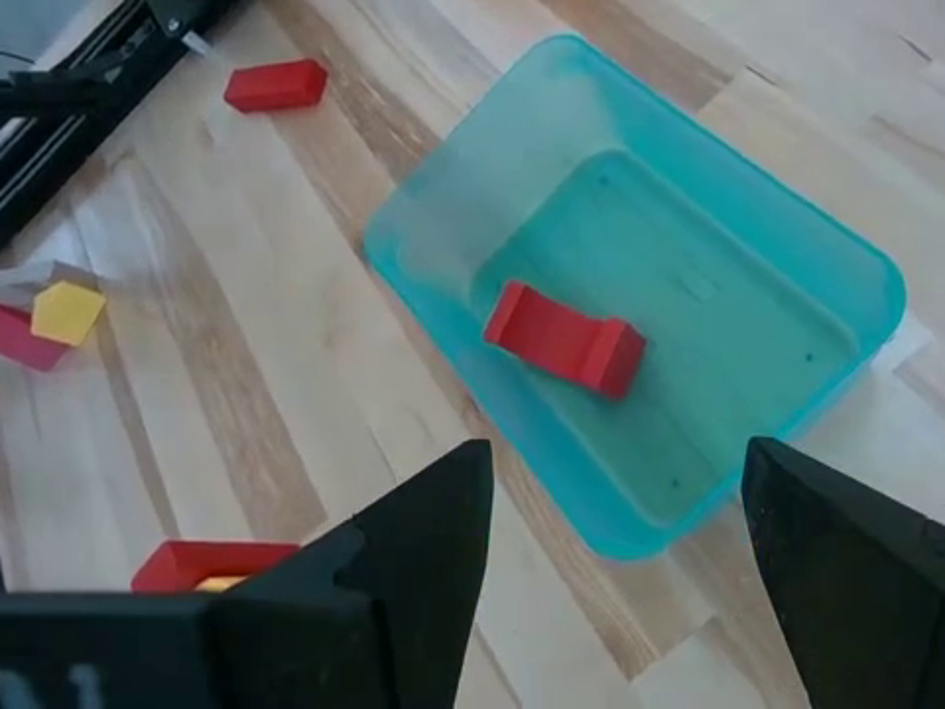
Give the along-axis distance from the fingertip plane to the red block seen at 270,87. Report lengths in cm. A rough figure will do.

36 cm

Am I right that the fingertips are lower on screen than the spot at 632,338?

yes

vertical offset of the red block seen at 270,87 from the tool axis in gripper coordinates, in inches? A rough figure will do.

3 in up

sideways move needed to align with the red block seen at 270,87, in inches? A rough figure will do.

8 in to the left

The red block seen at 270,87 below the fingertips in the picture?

no

